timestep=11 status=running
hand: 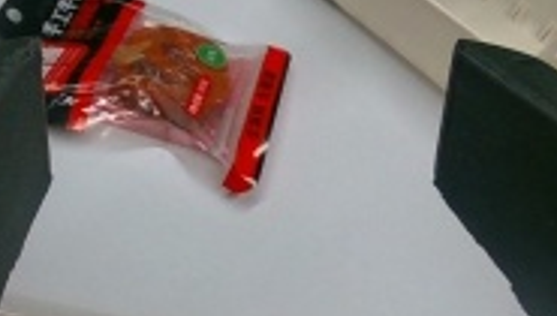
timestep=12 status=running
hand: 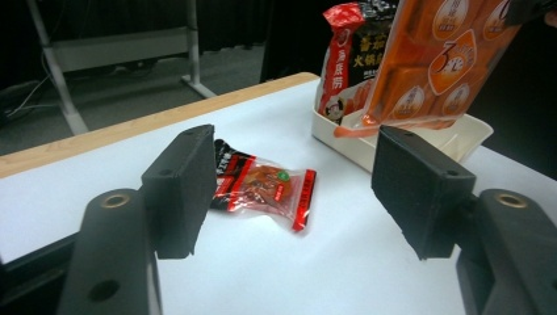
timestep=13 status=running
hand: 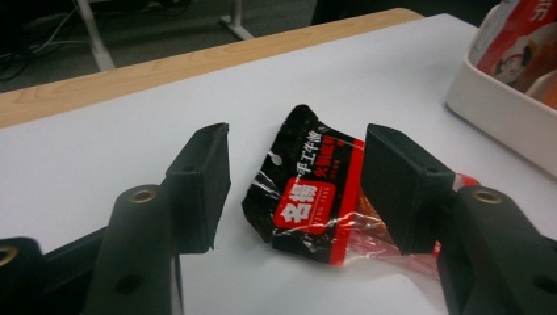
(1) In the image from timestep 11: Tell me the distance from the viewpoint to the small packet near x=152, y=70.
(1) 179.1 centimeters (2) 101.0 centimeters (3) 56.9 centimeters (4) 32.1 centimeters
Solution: 4
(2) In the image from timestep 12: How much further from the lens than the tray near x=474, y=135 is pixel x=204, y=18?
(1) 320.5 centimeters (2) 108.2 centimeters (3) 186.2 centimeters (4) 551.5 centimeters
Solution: 3
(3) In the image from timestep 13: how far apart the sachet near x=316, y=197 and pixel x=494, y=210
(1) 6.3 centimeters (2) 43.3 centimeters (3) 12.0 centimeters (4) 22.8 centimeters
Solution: 3
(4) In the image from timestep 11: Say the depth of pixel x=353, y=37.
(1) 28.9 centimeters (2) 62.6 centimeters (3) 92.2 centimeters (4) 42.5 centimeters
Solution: 4
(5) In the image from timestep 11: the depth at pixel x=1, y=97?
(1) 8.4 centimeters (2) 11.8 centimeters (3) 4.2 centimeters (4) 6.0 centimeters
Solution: 1
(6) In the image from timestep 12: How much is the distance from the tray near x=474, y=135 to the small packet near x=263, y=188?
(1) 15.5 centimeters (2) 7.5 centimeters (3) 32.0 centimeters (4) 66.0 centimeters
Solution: 3
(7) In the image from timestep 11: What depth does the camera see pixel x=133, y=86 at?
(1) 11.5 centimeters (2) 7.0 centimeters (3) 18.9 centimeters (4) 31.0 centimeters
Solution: 4
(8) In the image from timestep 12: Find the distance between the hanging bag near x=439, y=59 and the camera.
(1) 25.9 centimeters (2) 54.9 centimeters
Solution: 1
